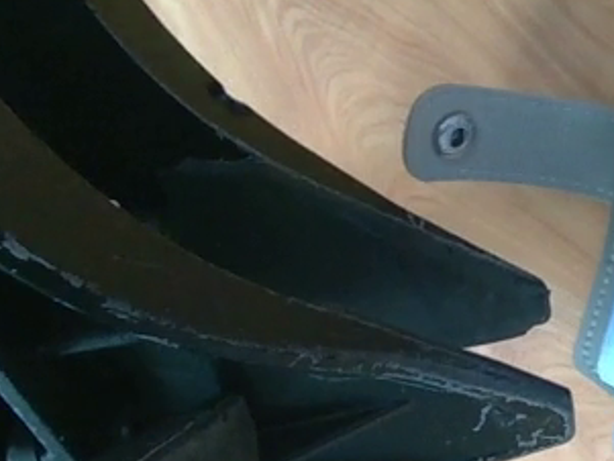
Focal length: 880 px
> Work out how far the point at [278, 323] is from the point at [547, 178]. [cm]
I get 8.1 cm.
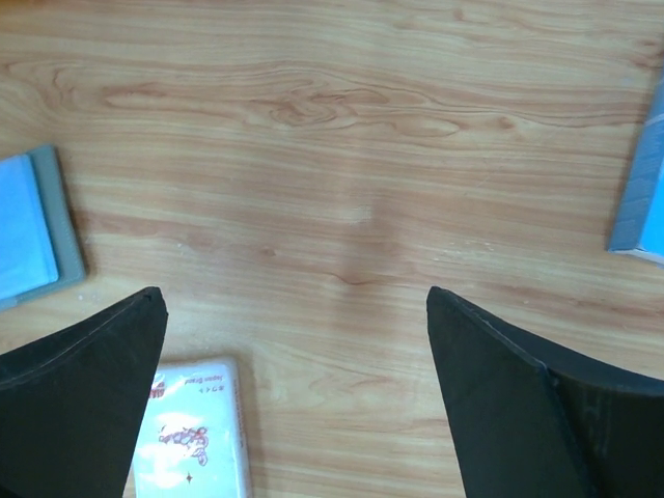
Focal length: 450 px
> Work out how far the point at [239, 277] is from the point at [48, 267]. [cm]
I get 13.4 cm.
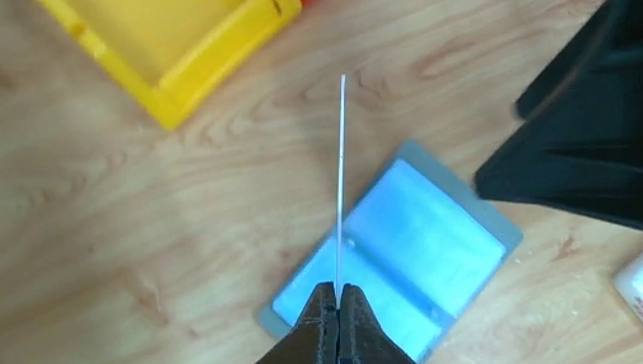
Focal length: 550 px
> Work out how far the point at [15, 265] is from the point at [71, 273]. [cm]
I get 3.5 cm.
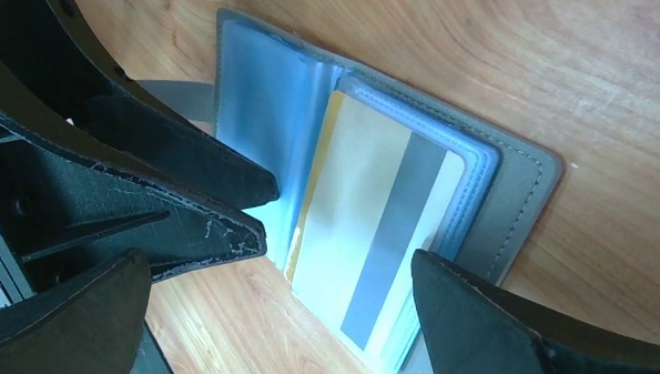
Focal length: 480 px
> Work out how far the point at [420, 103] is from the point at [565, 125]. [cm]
I get 4.3 cm.
